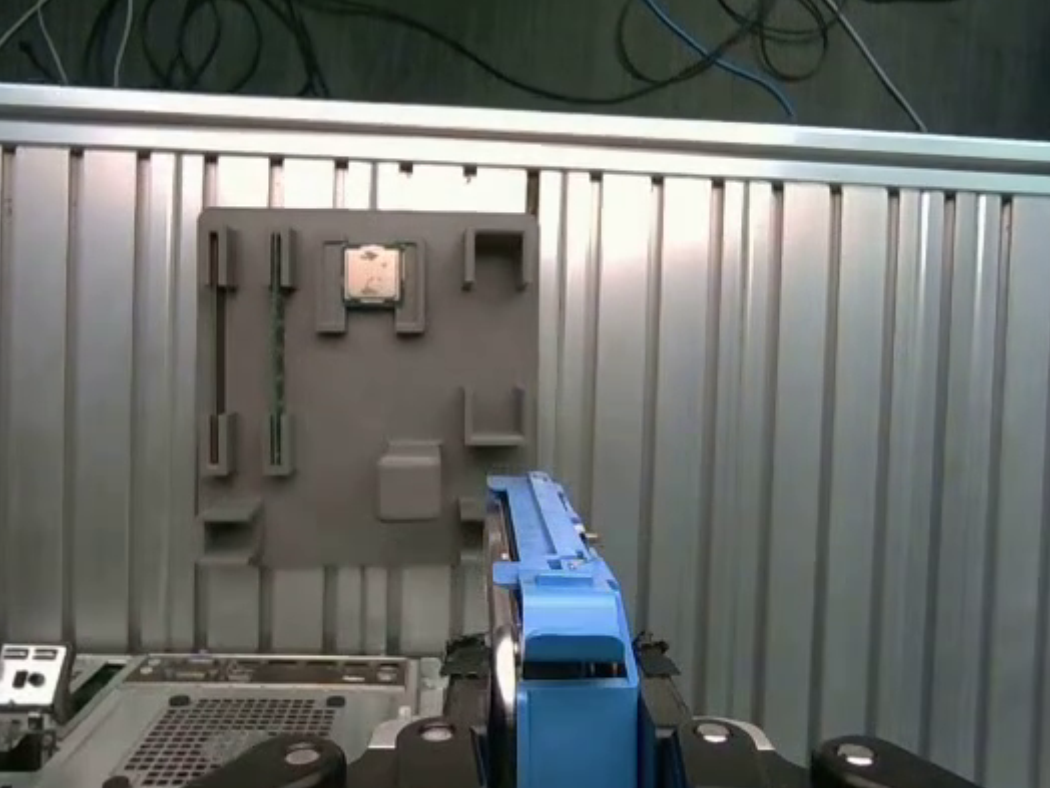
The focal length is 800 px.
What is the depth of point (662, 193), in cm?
51.0
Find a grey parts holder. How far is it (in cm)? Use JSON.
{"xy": [369, 357], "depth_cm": 48.6}
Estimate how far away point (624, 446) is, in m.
0.509
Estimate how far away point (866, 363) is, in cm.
52.1
